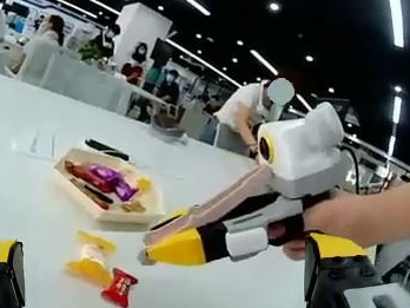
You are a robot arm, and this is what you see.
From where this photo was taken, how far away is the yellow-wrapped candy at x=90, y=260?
0.8 feet
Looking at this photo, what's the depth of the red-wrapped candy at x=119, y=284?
0.8 feet
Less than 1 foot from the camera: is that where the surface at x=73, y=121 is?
no
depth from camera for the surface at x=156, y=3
16.2 feet
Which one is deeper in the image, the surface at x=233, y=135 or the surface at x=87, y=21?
the surface at x=87, y=21
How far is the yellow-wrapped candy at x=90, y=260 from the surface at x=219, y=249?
0.5 feet
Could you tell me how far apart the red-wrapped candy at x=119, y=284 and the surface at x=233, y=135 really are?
5.2 feet
